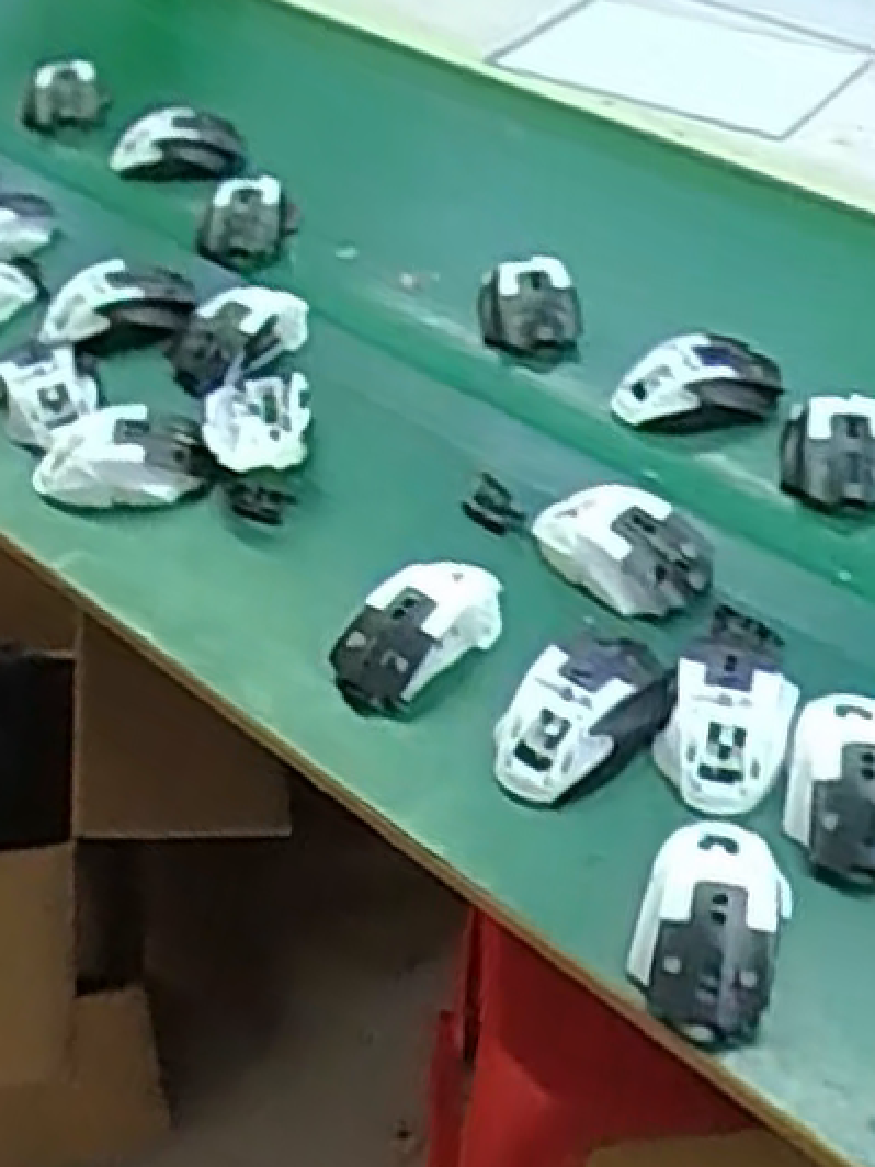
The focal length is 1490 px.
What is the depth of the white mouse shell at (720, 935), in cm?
70.7
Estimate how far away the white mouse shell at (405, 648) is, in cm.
85.7
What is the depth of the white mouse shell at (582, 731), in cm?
80.2
